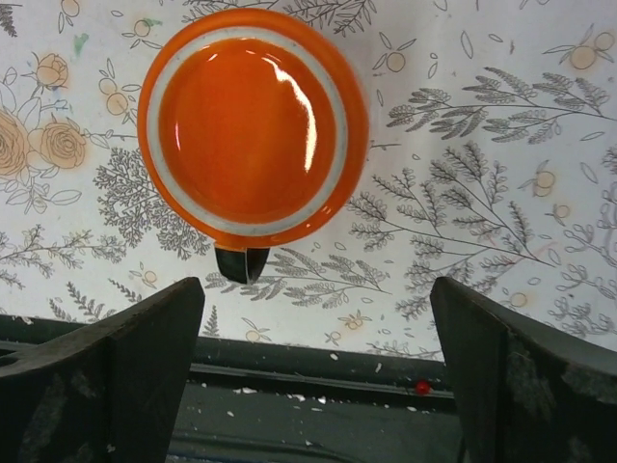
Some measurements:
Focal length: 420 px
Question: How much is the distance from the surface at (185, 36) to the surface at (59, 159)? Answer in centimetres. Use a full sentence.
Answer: As the crow flies, the surface at (185, 36) to the surface at (59, 159) is 15.3 cm.

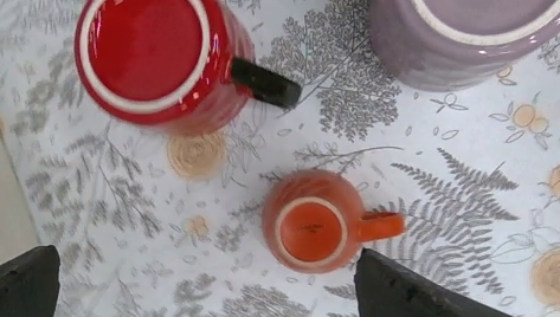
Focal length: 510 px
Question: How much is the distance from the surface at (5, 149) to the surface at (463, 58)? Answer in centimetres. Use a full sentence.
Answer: As the crow flies, the surface at (5, 149) to the surface at (463, 58) is 30.0 cm.

